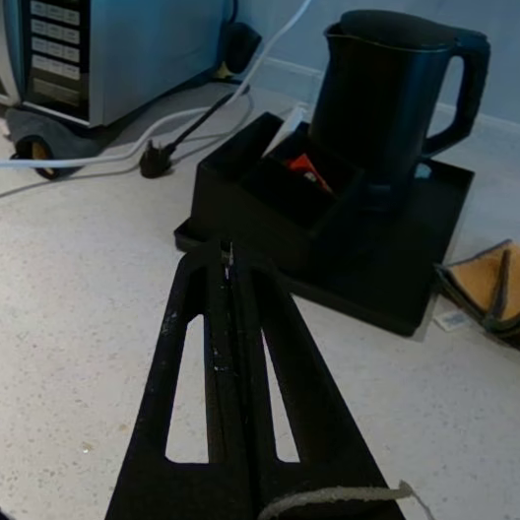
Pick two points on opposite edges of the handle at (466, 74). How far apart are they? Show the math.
Real span ≈ 12.7 cm
Endpoints: (445, 147), (478, 33)
Span in pixels = √((478 − 445)² + (147 − 33)²) = 119 px
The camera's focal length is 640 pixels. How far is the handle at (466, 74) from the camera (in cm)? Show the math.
Distance from the camera = focal length × real span ÷ span in pixels = 640 × 12.7 ÷ 119 = 68.3 cm
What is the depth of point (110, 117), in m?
0.746
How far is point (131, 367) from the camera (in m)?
0.484
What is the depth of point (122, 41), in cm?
70.7
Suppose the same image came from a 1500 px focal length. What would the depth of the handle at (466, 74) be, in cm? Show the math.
Distance from the camera = focal length × real span ÷ span in pixels = 1500 × 12.7 ÷ 119 = 160.1 cm
